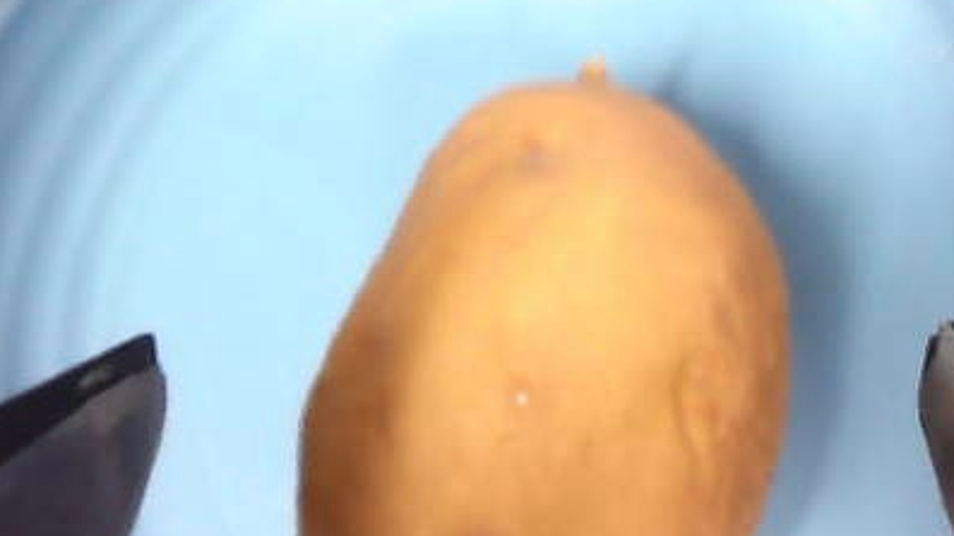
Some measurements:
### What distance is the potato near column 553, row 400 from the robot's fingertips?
Approximately 11 millimetres.

